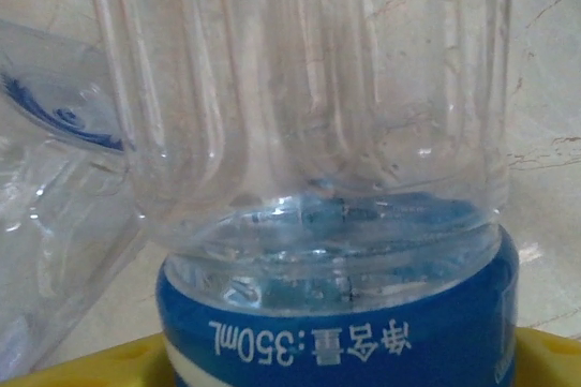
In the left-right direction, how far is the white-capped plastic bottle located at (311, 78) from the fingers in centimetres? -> From here, 0.8 cm to the left.
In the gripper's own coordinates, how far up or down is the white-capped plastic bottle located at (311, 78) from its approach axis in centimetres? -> Nudge it 5.2 cm up.
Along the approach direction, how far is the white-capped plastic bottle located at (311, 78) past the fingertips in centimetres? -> The white-capped plastic bottle located at (311, 78) is 3.5 cm ahead.
